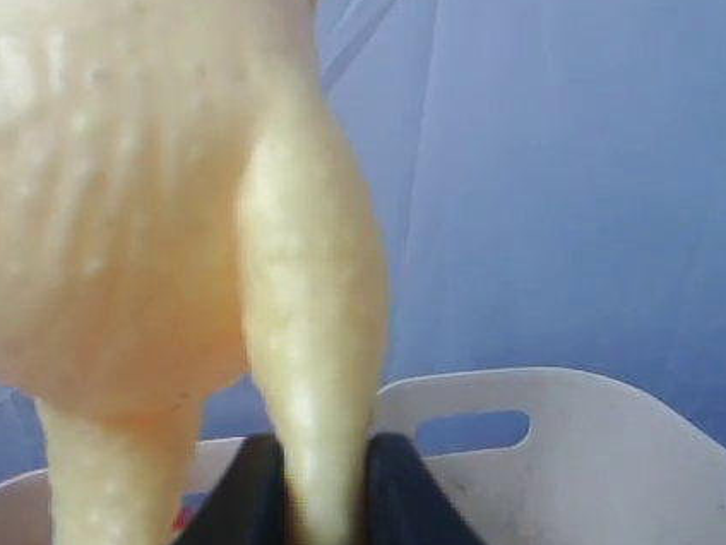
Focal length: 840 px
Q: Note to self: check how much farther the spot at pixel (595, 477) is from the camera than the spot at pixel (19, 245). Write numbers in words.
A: forty-one centimetres
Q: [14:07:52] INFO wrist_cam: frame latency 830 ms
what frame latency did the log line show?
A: 830 ms
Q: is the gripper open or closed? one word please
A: closed
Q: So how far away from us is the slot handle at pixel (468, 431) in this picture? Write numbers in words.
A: sixty centimetres
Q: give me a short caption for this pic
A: rubber chicken dangling over a white bin
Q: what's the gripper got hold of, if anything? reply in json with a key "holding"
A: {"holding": "yellow rubber chicken"}
